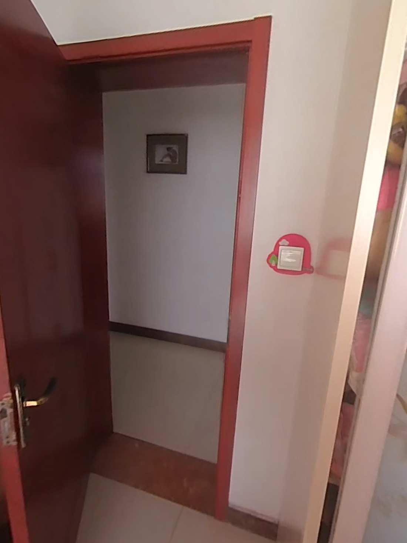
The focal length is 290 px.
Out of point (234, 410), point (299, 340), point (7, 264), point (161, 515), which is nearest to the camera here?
point (7, 264)

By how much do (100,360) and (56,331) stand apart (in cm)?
62.9

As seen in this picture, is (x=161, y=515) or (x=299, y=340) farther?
(x=161, y=515)

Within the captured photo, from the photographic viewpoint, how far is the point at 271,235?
109.4cm

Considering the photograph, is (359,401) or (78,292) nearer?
(359,401)

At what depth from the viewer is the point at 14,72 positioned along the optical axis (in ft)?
2.754

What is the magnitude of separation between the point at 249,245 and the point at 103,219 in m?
0.917

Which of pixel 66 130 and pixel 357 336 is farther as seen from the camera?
pixel 66 130

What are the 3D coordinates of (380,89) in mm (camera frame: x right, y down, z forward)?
(244, -250, 394)

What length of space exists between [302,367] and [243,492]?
0.723 meters

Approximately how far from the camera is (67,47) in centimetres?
111.2

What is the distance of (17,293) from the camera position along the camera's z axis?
2.369 ft

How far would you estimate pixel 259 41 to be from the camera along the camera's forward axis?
38.44 inches

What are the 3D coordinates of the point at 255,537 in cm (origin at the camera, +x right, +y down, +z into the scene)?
(25.4, 129.9, 140.1)

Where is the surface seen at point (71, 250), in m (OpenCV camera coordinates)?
(-0.619, -0.098, 1.344)

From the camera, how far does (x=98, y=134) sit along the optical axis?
1.572 meters

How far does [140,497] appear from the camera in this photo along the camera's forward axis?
5.033 feet

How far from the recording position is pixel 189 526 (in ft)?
4.738

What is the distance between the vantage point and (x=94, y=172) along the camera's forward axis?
5.023ft

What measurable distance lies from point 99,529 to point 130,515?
0.156 m

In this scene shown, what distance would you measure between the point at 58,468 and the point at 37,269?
938 mm

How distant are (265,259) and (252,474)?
1056mm

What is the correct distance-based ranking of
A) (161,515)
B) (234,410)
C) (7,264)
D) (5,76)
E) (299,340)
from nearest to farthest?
(7,264)
(5,76)
(299,340)
(234,410)
(161,515)
